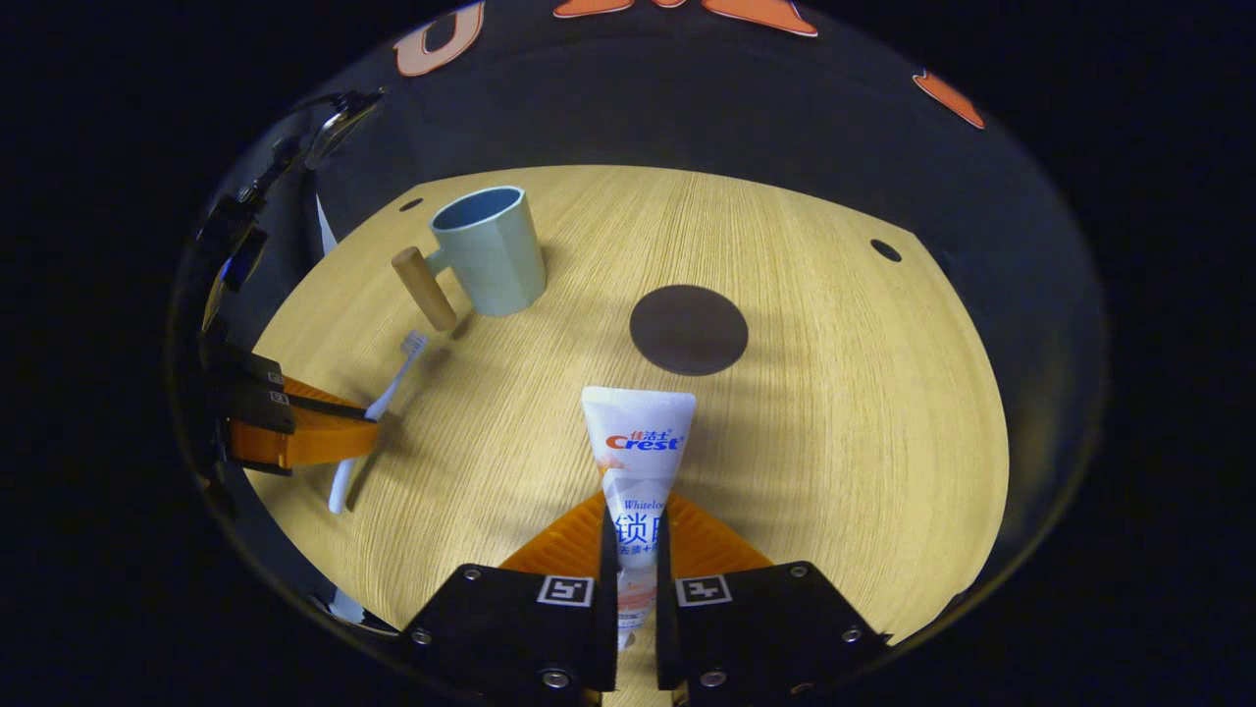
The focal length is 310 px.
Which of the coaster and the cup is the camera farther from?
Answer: coaster
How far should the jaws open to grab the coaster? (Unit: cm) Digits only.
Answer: 8.5
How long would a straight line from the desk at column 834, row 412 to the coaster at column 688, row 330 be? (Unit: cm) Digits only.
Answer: 12.3
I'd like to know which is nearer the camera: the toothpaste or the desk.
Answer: toothpaste
